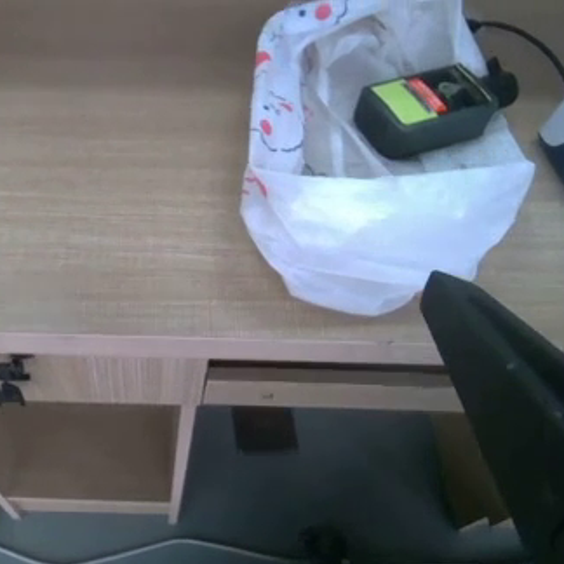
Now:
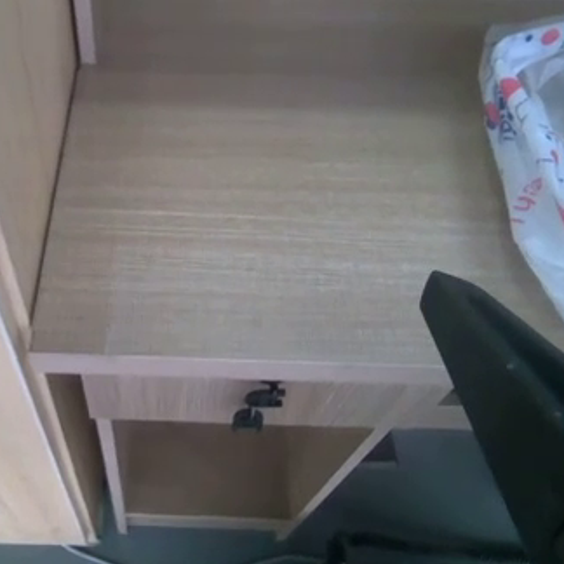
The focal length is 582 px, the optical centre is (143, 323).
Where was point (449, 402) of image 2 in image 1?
[220, 378]
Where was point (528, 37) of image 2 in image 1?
[301, 12]
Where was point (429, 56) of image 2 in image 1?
[239, 35]
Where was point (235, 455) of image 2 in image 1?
[123, 439]
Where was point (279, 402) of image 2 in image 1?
[26, 376]
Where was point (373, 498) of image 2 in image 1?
[268, 482]
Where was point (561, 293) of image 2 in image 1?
[275, 262]
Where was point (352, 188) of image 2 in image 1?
[120, 165]
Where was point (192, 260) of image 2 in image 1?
out of view
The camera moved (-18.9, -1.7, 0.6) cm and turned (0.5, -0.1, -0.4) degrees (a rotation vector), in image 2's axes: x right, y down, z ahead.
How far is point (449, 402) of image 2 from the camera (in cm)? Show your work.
Match in image 1: (220, 378)
Lens distortion: small
With the camera's turn undone = (220, 378) rotated by (-0.5, 0.1, 0.4) degrees = (221, 384)
Disparity in x = 221 - 449 = -228 px
Pixels from centre = 221 - 143 = 78 px
Depth = (focal length × move right - pixels from centre × move ahead) / disparity = (582 × (-18.9) - 78 × 0.6) / (-228) = (-10999.8 - 46.8) / (-228) = -11046.6 / (-228) = 48.5 cm
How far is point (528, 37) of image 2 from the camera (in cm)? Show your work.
Match in image 1: (301, 12)
Lens distortion: small
With the camera's turn undone = (301, 12) rotated by (-0.5, 0.1, 0.4) degrees = (304, 19)
Disparity in x = 304 - 528 = -224 px
Pixels from centre = 304 - 143 = 161 px
Depth = (focal length × move right - pixels from centre × move ahead) / disparity = (582 × (-18.9) - 161 × 0.6) / (-224) = (-10999.8 - 96.6) / (-224) = -11096.4 / (-224) = 49.5 cm
